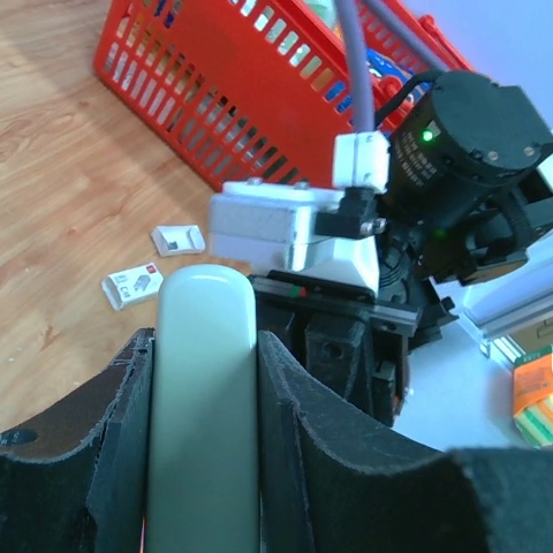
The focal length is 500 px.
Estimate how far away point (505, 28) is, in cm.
61.6
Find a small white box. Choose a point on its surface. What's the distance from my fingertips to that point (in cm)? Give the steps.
Where the fingertips would meet: pixel (205, 339), depth ≈ 14.9 cm
Small white box: pixel (131, 285), depth ≈ 45.5 cm
Forward = object depth - fingertip depth = 45.5 - 14.9 = 30.6 cm
Right of the fingertips ≈ -7.0 cm
Down from the fingertips ≈ -1.4 cm
Distance = √(forward² + right² + down²) = √(30.6² + (-7.0)² + (-1.4)²) = 31.4 cm
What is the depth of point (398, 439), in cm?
7.5
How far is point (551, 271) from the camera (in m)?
0.743
